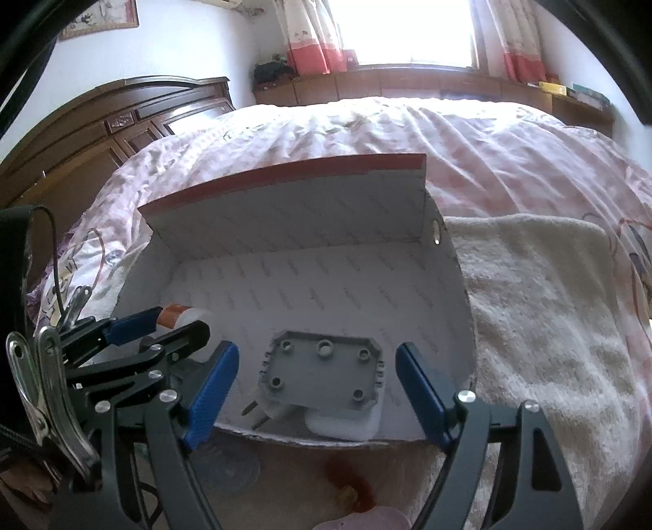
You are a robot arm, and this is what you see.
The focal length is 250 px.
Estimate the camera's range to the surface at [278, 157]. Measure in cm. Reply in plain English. The distance from the camera to the surface at [278, 157] comes out to 36.6 centimetres.
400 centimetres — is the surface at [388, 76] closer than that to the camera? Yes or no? Yes
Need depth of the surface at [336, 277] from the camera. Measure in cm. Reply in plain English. The depth at the surface at [336, 277] is 20.6 centimetres.
